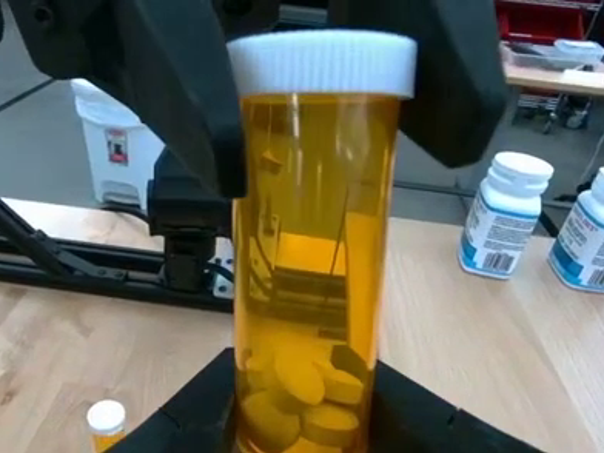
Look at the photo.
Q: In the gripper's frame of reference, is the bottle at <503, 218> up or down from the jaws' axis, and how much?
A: You'd move 25 mm down.
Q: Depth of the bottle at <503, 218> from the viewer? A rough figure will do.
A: Close to 344 mm.
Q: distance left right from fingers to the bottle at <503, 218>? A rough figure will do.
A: Probably 172 mm to the right.
